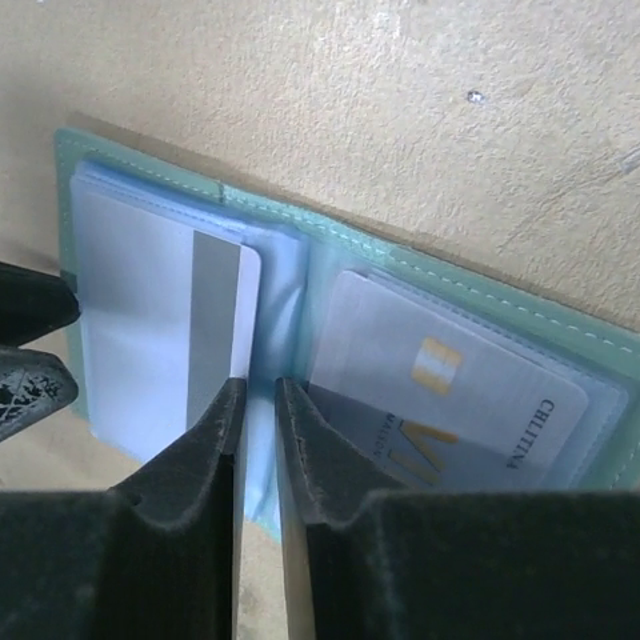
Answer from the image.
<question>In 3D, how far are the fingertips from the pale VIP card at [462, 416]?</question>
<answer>Roughly 5.1 cm</answer>
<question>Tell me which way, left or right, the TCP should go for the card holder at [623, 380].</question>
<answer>Right</answer>
